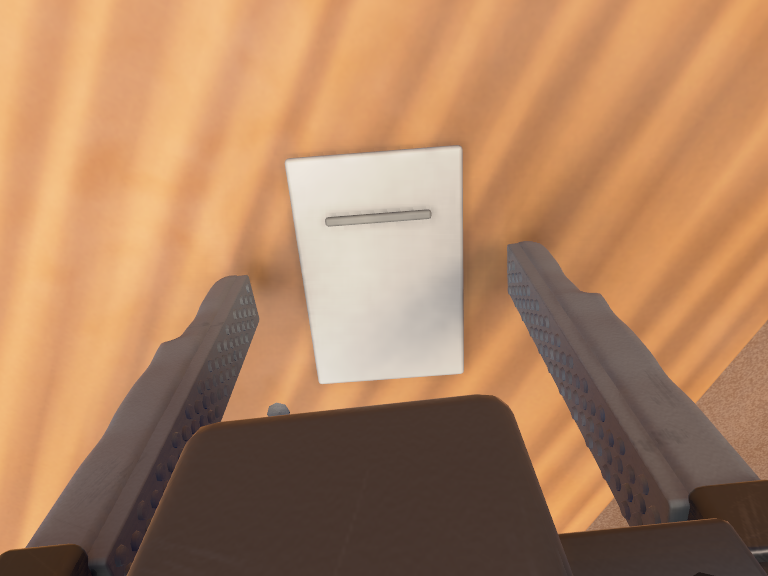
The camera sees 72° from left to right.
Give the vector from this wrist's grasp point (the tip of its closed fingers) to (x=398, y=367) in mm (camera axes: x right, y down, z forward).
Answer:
(7, 31, 27)

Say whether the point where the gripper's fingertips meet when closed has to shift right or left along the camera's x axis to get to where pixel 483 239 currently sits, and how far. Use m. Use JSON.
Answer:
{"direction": "right", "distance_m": 0.035}

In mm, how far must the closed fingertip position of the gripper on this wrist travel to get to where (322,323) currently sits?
31

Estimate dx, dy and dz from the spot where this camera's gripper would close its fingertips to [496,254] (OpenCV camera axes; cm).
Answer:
(4.0, -1.0, 1.1)

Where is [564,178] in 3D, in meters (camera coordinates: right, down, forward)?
(0.058, -0.035, 0.169)

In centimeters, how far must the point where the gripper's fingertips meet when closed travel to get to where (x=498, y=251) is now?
4.3

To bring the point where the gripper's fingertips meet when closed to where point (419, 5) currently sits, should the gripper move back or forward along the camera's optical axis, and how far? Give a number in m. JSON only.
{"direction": "back", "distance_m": 0.022}

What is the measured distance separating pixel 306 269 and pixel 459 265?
52 millimetres

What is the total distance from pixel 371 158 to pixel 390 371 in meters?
0.079

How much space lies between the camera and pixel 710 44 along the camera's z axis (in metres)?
0.152

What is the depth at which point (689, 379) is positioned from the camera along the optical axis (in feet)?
0.673

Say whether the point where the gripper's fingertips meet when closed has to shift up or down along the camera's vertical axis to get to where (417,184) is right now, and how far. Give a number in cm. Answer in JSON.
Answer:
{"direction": "up", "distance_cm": 3.1}

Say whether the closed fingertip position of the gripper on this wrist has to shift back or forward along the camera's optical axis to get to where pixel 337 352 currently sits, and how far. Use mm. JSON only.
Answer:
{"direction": "forward", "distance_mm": 24}

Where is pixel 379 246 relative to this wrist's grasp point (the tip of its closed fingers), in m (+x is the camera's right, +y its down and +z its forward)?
(0.000, -0.012, 0.006)

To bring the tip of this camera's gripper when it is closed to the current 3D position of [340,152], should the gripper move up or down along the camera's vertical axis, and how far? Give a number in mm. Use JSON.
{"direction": "up", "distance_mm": 40}

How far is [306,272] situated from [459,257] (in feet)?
0.169

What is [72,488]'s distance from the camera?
90 millimetres

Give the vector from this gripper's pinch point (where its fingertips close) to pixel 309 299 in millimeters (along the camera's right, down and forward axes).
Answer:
(-24, 6, 14)

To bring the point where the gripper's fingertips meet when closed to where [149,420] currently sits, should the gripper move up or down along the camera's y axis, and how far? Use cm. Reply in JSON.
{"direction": "down", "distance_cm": 2.8}

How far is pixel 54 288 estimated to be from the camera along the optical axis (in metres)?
0.182
